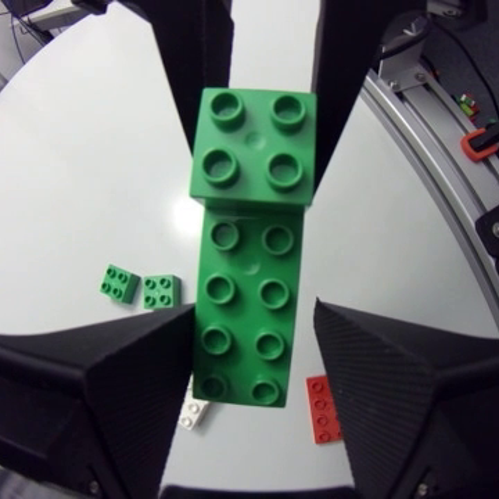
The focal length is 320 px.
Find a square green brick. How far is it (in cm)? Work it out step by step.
Pixel: (254, 137)
Endpoints: (195, 146), (314, 152)
Span in the image = sqrt((314 - 195)^2 + (152 - 146)^2) = 119 px
Real span: about 3.2 cm
Distance = focal length * real span / span in the image = 320 * 3.2 / 119 = 8.6 cm
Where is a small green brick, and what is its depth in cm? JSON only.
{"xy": [122, 282], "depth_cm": 28.9}
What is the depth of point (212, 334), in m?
0.09
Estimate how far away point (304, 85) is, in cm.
36.0
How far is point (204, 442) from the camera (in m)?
0.24
